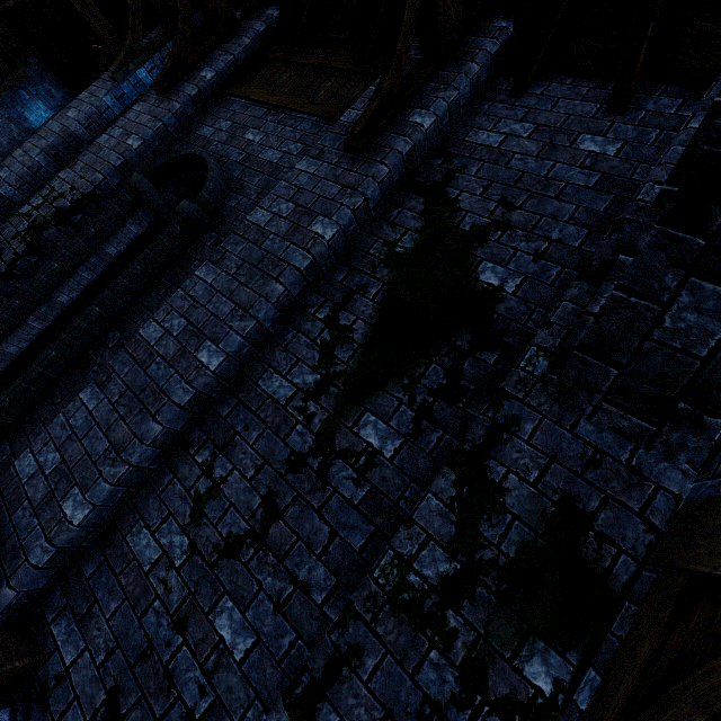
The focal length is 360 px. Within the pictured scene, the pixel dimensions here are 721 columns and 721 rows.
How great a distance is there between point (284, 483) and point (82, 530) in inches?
64.1

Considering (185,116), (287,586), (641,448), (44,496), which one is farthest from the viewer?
(185,116)

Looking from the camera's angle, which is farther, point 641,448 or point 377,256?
point 377,256

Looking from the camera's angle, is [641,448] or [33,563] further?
[33,563]

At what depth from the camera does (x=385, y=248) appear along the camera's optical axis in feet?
10.8

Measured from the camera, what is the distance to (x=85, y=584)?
275 centimetres

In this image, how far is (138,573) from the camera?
266 cm

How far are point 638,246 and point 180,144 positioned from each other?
578cm

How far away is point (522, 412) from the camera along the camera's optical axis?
2094 mm

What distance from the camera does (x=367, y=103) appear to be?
3.81m

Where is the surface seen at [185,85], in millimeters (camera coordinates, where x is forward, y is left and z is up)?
(5309, 2580, 4056)

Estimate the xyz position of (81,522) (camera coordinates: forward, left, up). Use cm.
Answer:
(272, 210, -122)

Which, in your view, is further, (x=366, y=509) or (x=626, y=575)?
(x=366, y=509)

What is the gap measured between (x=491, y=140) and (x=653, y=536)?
3.45 m

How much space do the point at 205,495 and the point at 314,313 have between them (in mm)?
1707

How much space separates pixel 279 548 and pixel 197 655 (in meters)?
0.81

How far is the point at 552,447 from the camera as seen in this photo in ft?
6.48

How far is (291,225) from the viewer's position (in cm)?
335

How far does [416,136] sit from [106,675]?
16.1ft

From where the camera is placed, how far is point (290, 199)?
351 centimetres

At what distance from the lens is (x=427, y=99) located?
140 inches

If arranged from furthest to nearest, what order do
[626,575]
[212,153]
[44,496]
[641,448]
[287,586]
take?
[212,153] > [44,496] > [287,586] > [641,448] > [626,575]

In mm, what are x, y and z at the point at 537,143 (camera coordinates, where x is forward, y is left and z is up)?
(3291, -1620, 1980)
